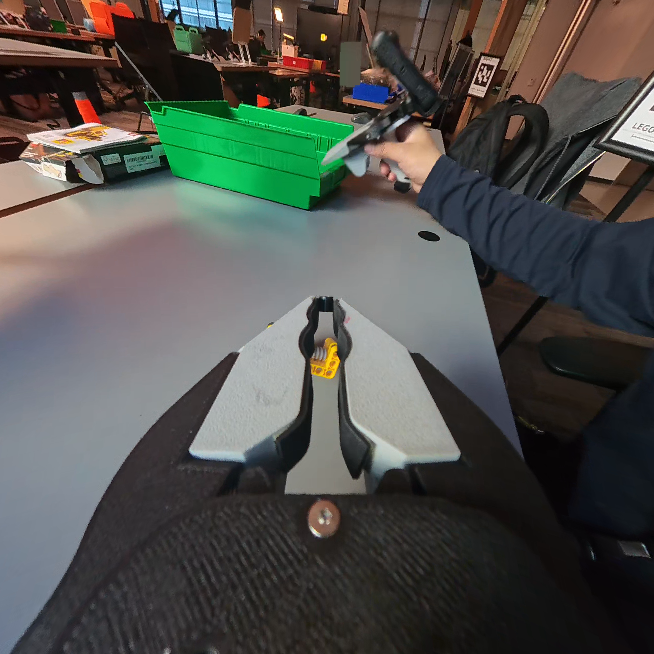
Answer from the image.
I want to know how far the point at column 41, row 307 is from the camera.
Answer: 236 mm from the camera.
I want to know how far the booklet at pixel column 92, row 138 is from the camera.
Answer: 431 mm from the camera.
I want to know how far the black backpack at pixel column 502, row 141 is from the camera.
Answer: 898 mm from the camera.
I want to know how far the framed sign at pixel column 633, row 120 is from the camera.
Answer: 640 mm from the camera.
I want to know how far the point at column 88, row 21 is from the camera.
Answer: 3471 mm from the camera.
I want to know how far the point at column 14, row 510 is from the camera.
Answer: 138 mm from the camera.
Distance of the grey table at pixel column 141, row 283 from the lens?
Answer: About 275 mm.
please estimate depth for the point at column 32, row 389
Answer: Roughly 184 mm.
